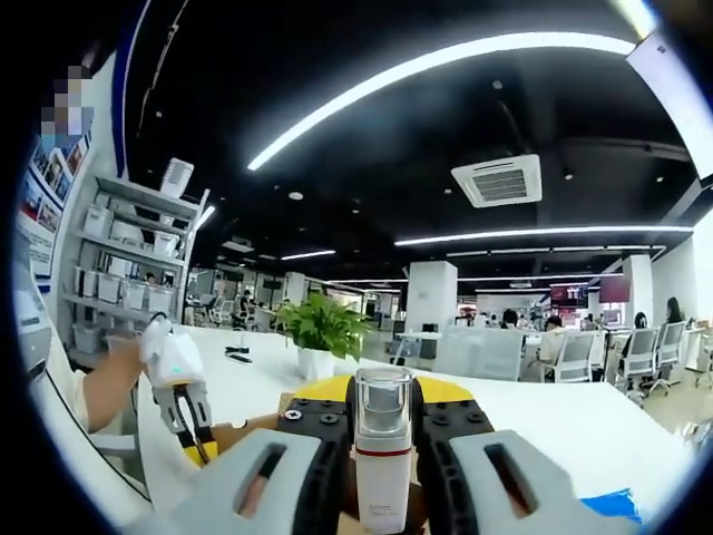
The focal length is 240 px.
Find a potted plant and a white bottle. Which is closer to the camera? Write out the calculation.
Potted plant: pixel (321, 334), depth ≈ 78.5 cm
White bottle: pixel (382, 463), depth ≈ 8.1 cm
Compare the depths: 8.1 < 78.5
Answer: white bottle
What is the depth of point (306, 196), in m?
3.43
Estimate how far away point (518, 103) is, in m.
1.41
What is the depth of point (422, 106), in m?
1.75
